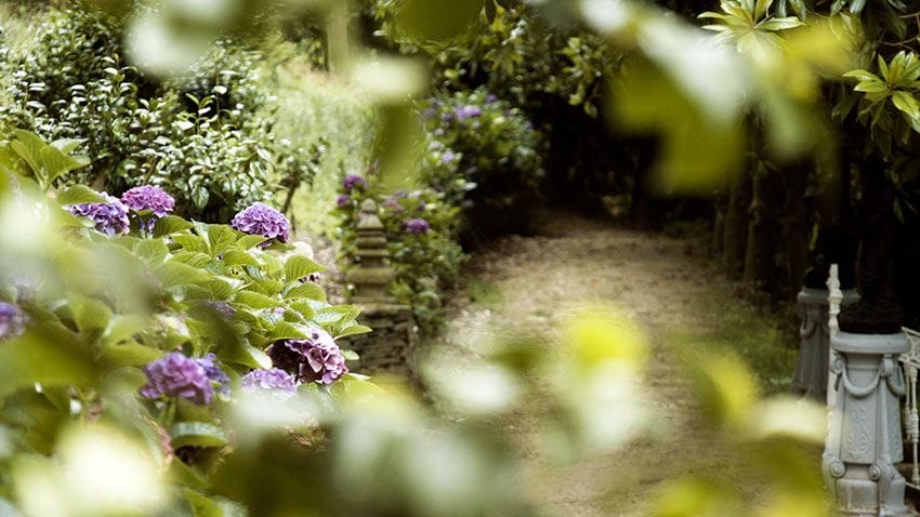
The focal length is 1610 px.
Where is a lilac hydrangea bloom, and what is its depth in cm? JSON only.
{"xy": [310, 358], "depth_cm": 387.5}
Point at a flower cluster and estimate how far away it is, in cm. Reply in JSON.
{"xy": [184, 378], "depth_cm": 303.1}
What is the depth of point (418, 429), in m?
2.52
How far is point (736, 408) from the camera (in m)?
2.55
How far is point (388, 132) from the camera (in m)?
2.51
